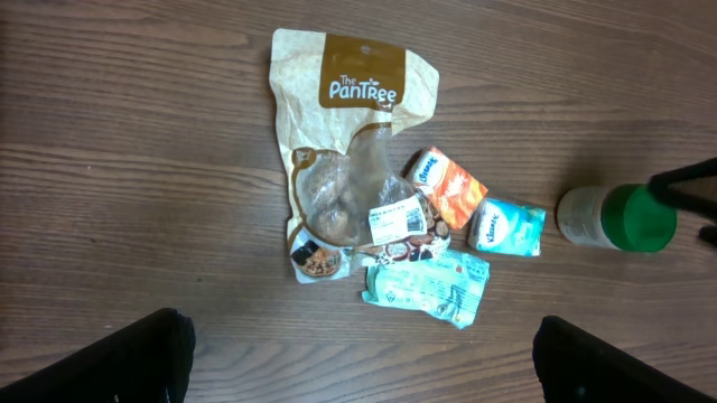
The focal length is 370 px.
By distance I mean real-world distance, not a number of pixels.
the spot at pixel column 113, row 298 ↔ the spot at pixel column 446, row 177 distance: 12.3 inches
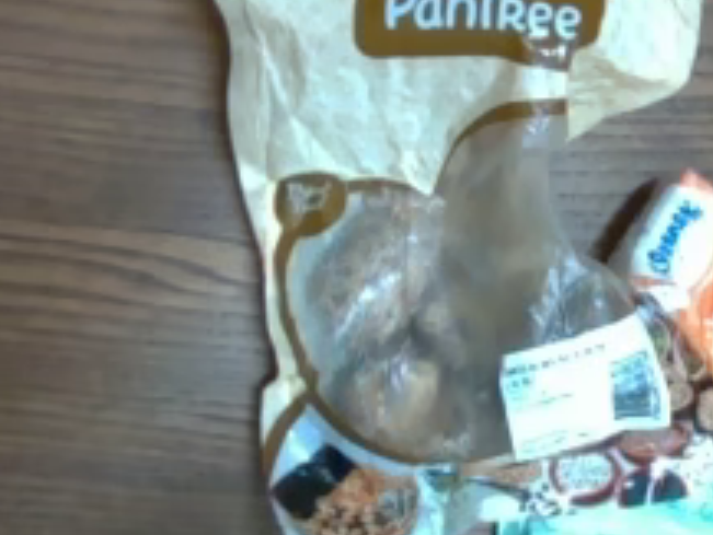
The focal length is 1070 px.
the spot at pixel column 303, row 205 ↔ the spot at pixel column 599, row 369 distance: 4.0 inches
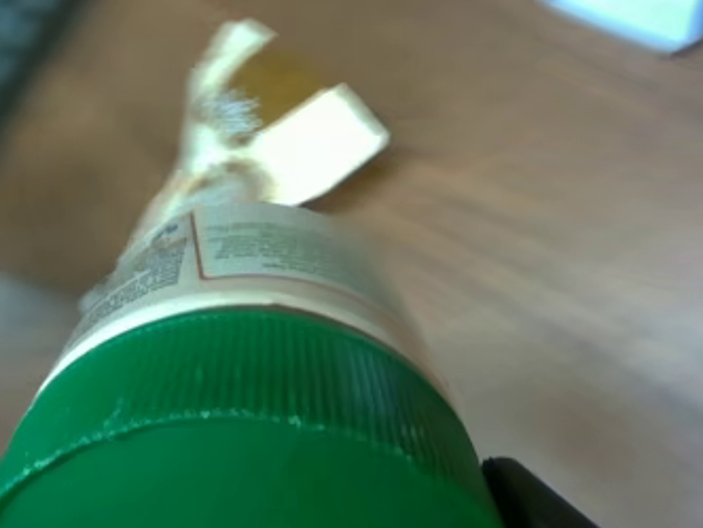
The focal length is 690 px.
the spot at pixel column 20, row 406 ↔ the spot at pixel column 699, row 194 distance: 18.5 inches
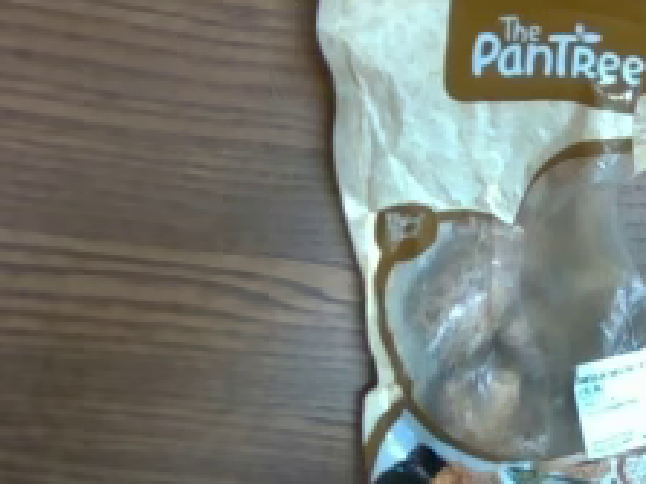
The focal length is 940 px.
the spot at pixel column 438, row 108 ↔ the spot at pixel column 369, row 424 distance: 4.4 inches
